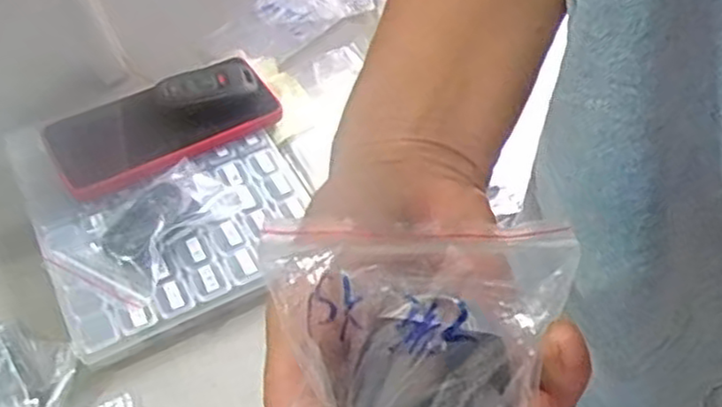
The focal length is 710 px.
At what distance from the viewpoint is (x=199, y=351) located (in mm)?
442

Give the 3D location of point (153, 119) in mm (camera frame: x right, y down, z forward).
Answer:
(-145, -59, 497)

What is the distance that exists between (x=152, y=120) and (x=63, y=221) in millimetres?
91

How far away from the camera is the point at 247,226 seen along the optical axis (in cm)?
46.6

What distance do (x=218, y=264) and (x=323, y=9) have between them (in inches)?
11.51

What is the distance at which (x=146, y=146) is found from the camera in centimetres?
48.9

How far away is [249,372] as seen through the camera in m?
0.43

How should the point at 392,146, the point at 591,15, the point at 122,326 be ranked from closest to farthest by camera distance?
the point at 591,15, the point at 392,146, the point at 122,326

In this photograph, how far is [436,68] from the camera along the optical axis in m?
0.22

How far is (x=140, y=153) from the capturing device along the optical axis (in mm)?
486

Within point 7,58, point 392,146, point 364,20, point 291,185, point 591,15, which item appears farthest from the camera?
point 7,58

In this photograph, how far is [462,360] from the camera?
0.501ft

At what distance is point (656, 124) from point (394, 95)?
78mm

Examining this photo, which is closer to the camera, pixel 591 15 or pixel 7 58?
pixel 591 15

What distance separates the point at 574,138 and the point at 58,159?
39.2cm

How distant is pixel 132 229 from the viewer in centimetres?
44.3

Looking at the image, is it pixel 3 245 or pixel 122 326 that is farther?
pixel 3 245

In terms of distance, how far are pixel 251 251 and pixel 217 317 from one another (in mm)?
47

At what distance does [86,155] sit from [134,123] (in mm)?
39

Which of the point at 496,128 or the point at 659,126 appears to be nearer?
the point at 659,126

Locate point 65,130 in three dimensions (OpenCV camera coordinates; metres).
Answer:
(-0.205, -0.051, 0.492)

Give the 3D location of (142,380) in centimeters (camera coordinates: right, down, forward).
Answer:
(-13.1, 10.6, 42.6)

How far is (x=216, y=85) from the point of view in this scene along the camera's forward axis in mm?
519
